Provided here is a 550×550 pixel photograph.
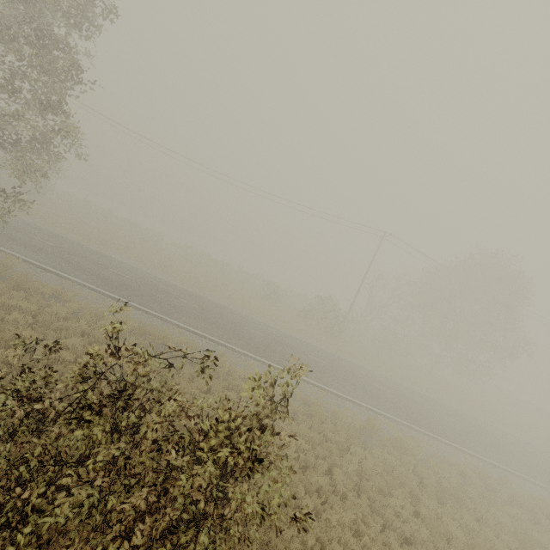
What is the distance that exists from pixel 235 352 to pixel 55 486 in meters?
11.7

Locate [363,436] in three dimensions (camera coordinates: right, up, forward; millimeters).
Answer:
(4225, -7654, 13062)

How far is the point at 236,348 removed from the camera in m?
15.9

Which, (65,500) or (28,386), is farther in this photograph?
(28,386)

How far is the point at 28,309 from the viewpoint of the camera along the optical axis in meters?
11.0

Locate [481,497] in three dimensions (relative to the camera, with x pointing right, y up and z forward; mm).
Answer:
(9042, -9719, 12031)

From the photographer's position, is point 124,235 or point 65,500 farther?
point 124,235

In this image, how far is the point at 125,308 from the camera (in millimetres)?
4344

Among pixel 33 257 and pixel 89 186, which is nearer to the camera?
pixel 33 257

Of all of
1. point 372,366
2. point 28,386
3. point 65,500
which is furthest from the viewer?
point 372,366

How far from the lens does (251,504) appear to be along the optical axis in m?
3.33

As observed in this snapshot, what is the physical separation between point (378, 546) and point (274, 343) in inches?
474

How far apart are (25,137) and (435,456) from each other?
24378mm

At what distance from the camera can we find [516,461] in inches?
685

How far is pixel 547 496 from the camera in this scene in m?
15.2

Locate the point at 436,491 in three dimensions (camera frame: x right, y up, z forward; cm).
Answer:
(661, -890, 1128)

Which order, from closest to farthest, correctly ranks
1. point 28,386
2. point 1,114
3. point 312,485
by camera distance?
point 28,386 < point 312,485 < point 1,114

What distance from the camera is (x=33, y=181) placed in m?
12.8
